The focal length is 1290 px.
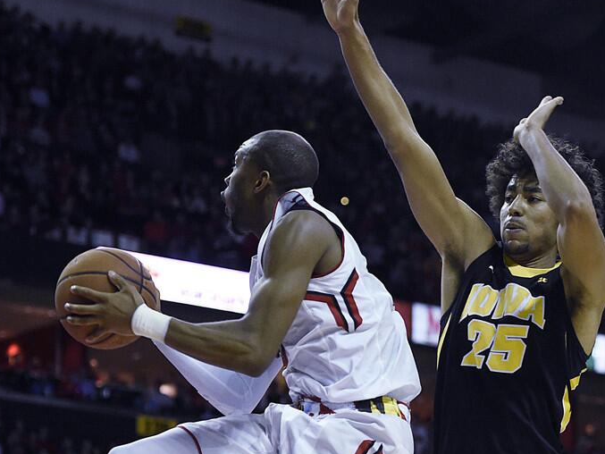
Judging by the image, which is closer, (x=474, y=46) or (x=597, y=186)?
(x=597, y=186)

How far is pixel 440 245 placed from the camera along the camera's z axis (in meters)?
4.31

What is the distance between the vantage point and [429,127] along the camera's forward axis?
25752 mm

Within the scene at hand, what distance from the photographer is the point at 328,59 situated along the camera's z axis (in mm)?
27638

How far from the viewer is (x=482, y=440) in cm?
393

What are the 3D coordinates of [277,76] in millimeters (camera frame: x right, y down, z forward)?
(-482, -2910, 25016)

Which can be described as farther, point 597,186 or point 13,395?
point 13,395

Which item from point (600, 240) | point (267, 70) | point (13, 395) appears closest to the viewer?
point (600, 240)

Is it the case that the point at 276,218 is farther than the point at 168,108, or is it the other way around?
the point at 168,108

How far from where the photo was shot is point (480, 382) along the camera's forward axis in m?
3.97

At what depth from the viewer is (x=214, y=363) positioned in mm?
3851

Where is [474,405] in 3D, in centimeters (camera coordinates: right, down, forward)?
(53, 55, 397)

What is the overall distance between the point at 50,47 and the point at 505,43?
35.1 feet

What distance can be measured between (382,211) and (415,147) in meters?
18.6

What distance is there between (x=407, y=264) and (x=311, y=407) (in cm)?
1748

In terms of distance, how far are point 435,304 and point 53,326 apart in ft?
23.3

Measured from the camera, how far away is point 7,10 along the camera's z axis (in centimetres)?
2237

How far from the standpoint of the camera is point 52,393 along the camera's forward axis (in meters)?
17.7

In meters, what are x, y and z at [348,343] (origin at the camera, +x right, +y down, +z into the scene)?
(0.15, 0.38, 4.16)

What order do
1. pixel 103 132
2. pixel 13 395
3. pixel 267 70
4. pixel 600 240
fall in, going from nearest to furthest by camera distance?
pixel 600 240
pixel 13 395
pixel 103 132
pixel 267 70

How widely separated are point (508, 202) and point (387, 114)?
49cm

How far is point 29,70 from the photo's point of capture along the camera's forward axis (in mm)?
20862

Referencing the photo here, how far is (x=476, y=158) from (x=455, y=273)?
70.8 ft
